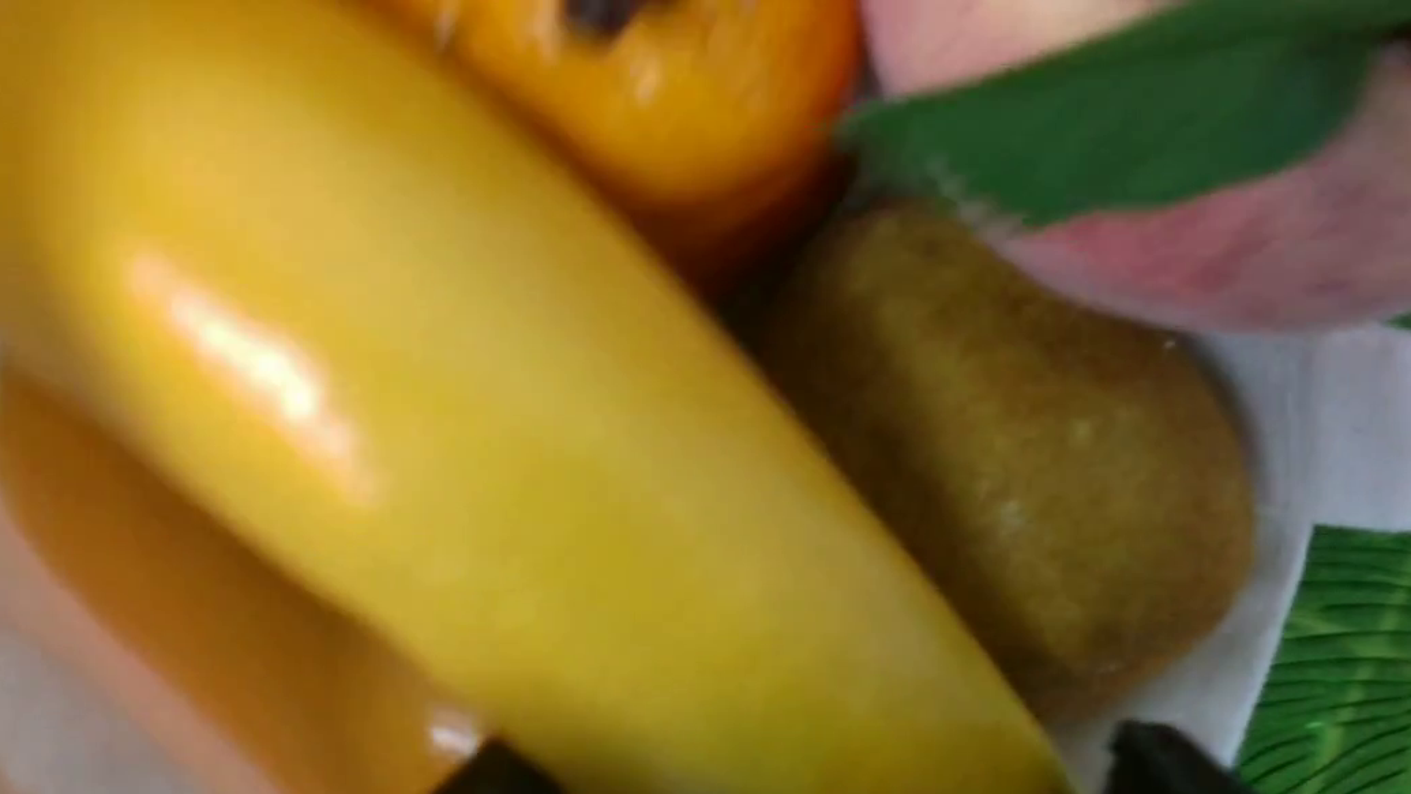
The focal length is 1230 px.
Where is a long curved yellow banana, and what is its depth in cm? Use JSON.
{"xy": [262, 236], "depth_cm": 8.5}
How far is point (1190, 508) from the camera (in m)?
0.134
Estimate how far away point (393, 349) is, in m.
0.086
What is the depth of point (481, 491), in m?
0.088
